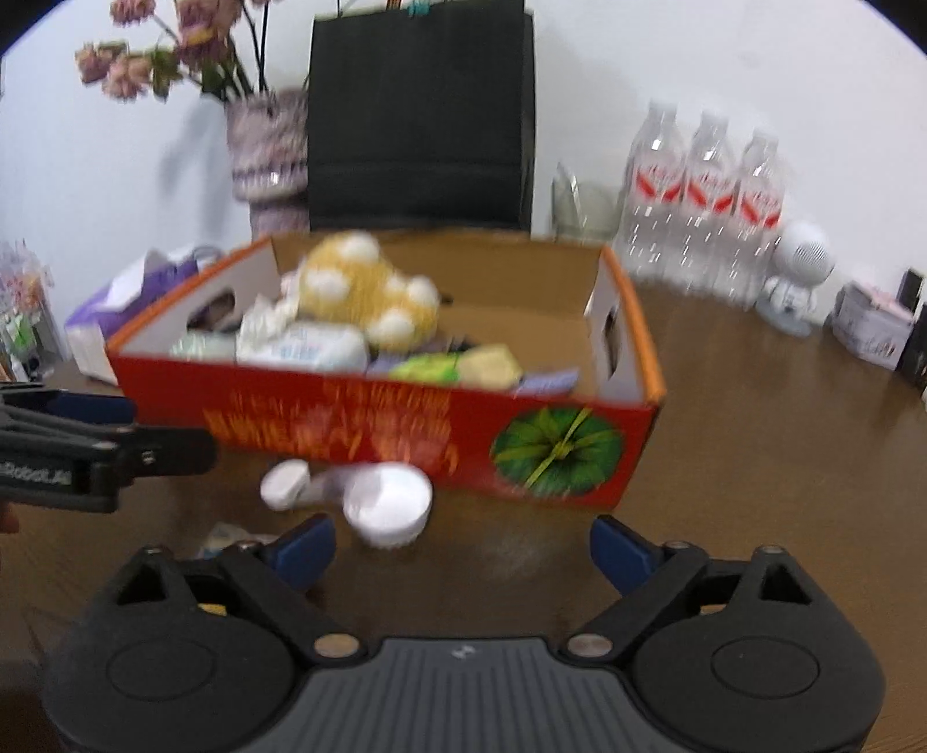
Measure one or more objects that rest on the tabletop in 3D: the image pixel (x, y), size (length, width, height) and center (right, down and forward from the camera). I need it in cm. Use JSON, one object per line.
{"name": "white round container", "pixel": [388, 505], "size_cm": [3.9, 3.8, 1.9], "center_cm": [-3.5, 6.3, 19.4]}

